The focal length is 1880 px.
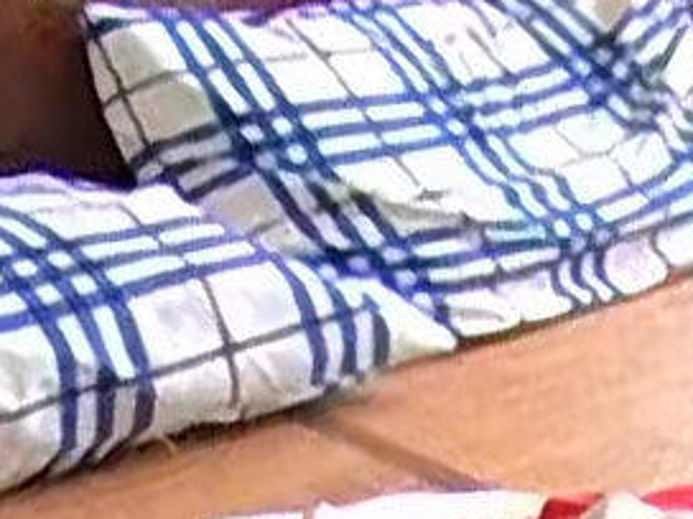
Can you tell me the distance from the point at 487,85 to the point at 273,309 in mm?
464

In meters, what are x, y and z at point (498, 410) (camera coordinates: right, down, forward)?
(0.107, 0.108, 1.358)

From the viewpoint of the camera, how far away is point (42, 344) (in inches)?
45.09

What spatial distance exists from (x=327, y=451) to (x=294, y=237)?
0.766 ft

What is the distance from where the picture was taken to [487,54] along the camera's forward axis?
1.675 meters

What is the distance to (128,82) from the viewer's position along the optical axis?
148.9 cm

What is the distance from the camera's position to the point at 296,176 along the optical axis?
1.476m

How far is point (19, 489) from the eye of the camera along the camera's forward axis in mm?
1142

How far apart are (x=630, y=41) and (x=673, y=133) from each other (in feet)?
0.395

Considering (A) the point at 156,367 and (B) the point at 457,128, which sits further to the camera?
(B) the point at 457,128

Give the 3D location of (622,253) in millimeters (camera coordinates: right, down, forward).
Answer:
(221, -5, 1552)

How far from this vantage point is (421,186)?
4.977 feet

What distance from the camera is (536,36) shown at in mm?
1722

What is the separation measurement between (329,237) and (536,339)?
17.3cm

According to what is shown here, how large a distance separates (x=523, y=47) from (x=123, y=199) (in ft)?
1.685

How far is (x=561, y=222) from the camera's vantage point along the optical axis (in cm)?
154.4

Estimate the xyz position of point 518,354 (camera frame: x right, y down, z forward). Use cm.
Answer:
(12.6, 7.1, 141.6)

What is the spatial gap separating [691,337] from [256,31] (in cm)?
44.4

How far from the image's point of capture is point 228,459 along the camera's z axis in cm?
121.6
